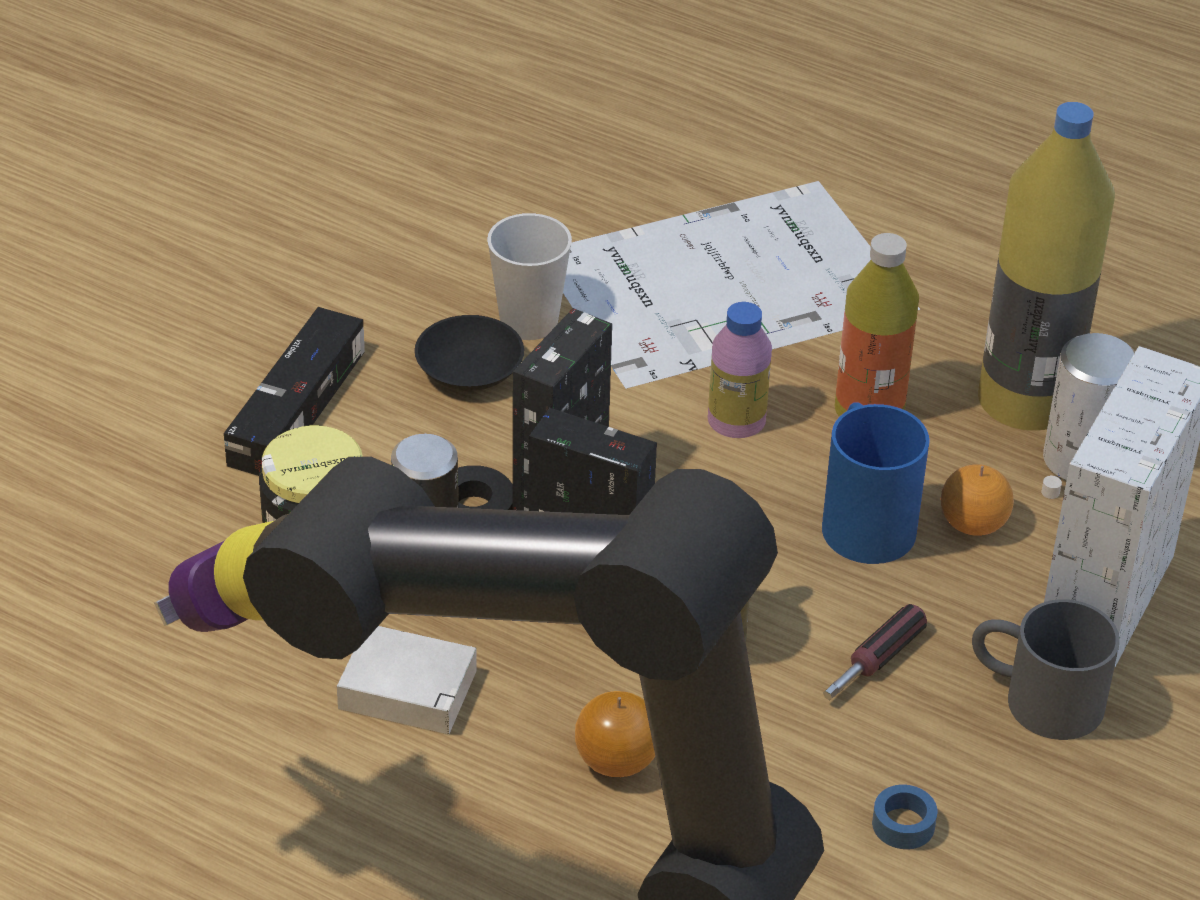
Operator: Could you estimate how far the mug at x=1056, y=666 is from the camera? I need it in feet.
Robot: roughly 7.1 feet
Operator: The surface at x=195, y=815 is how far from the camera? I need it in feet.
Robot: roughly 7.0 feet
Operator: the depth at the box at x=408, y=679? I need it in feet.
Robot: roughly 7.2 feet
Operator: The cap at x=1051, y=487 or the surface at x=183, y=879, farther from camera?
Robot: the cap at x=1051, y=487
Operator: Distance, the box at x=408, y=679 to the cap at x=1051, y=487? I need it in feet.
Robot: roughly 1.9 feet
